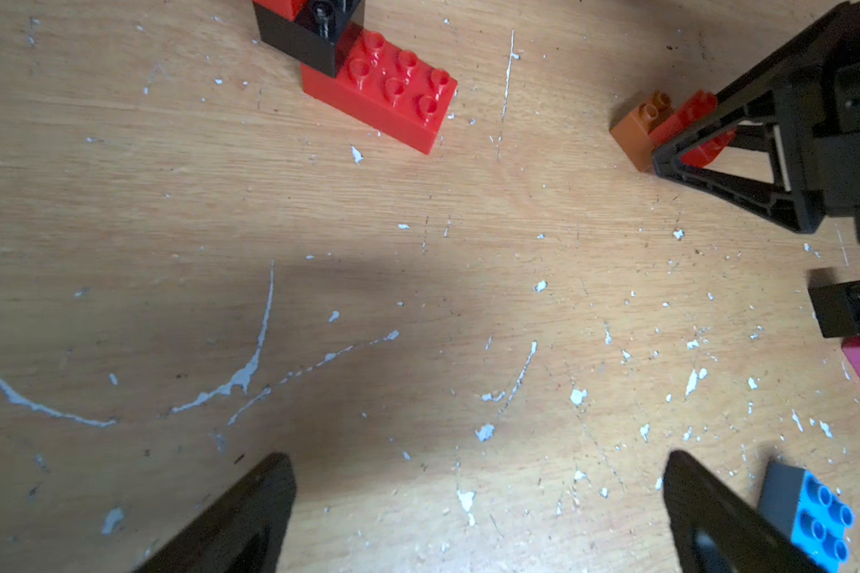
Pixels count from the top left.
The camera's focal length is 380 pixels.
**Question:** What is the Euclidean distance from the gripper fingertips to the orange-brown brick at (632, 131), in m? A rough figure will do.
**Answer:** 0.20 m

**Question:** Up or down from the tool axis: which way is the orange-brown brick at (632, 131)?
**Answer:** up

